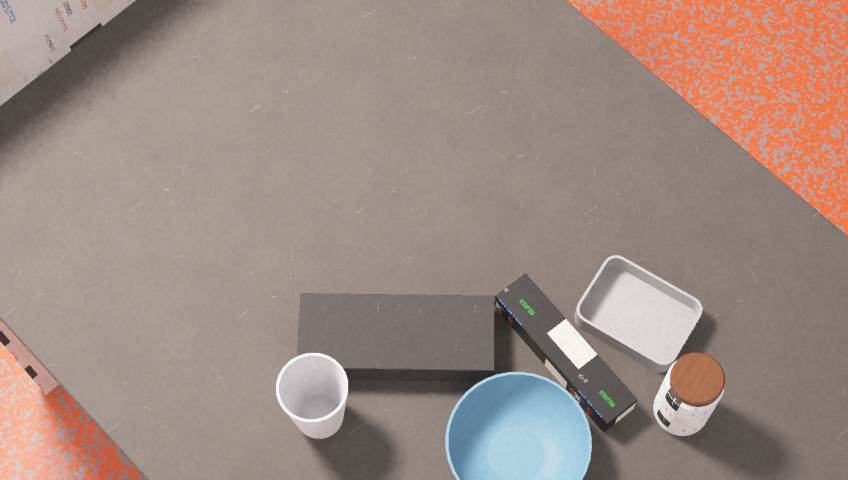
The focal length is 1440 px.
Prompt: Range to the tray near (637,313), in metres? No need to be exact.
Response: Around 1.7 metres

Prompt: Find the depth of the bowl near (518,431). I need it in metres. No need to be exact.
Response: Around 1.6 metres

Prompt: What's the depth of pixel (94,475) in this frame, in metres? No need to be exact.
Response: Around 2.4 metres

Prompt: What is the distance between the camera and the jar near (689,393), in metres? No need to be exact.
Response: Around 1.5 metres

Prompt: I'd like the distance from the camera to the cup near (313,393). I need it in metres. No need to be exact.
Response: Around 1.6 metres

Prompt: How far is pixel (377,213) from where the picture was taken, in metres? No need to be exact.
Response: Around 1.7 metres

